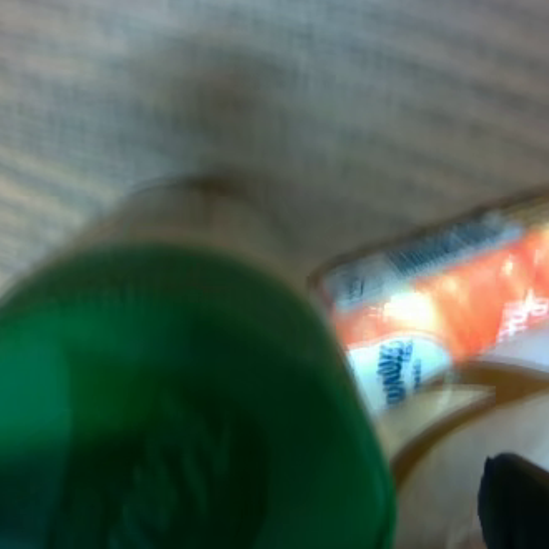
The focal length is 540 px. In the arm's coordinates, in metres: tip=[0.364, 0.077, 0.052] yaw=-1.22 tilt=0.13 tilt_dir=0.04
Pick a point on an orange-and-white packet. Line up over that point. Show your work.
Orange-and-white packet: at (496, 283)
Going straight down, the gripper lands at: (217, 341)
Error right in the image ≈ 0.063 m
Error up in the image ≈ 0.025 m
Image right, in the arm's axes = (cos(yaw), sin(yaw)) = (cos(-1.22), sin(-1.22)) = (0.344, -0.939)
Image up, in the arm's axes = (-sin(yaw), cos(yaw)) = (0.939, 0.344)
Move = error right * image right + error up * image up = 0.063 * (0.344, -0.939) + 0.025 * (0.939, 0.344) = (0.045, -0.051) m
New position = tip + move = (0.364, 0.077) + (0.045, -0.051) = (0.409, 0.026) m
Distance to move = sqrt(0.045^2 + (-0.051)^2) = 0.068 m
Already lined up (within 0.02 m)? 0.068 >= 0.02, so no
